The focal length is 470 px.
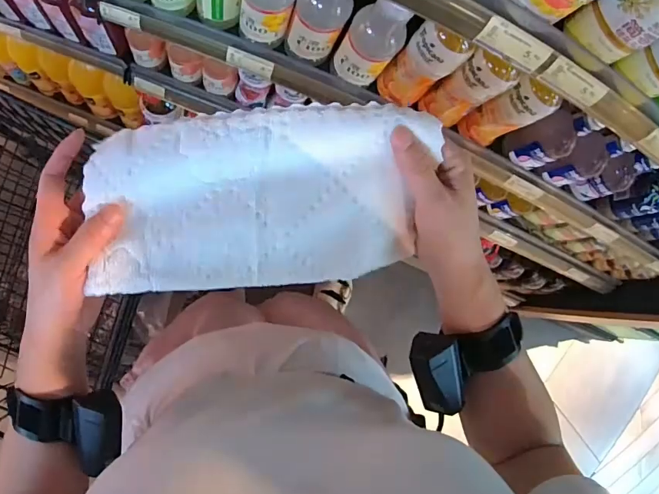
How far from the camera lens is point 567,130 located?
521mm

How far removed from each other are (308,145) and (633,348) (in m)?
1.709

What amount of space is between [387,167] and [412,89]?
287 mm

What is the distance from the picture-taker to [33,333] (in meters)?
0.281

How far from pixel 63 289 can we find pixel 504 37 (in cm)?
39.7

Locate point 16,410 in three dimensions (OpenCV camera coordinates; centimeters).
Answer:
(-22.3, 13.1, 28.0)

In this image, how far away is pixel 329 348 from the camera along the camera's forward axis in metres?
0.472

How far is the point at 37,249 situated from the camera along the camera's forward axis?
273 millimetres

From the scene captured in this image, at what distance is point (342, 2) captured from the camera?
46.7 cm

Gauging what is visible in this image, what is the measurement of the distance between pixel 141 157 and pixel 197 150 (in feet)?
0.132

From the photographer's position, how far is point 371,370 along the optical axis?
0.469 meters

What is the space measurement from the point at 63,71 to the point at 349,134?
88.2 cm

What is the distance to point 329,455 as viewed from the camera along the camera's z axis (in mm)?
243

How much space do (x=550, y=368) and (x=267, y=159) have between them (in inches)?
62.06

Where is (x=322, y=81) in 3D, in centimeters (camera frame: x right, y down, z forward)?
(-0.6, -21.1, 58.2)

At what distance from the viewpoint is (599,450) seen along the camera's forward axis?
148.3 cm

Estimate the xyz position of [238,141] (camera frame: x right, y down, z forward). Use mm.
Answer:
(-58, -68, 298)

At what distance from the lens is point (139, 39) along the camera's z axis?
67.2 centimetres
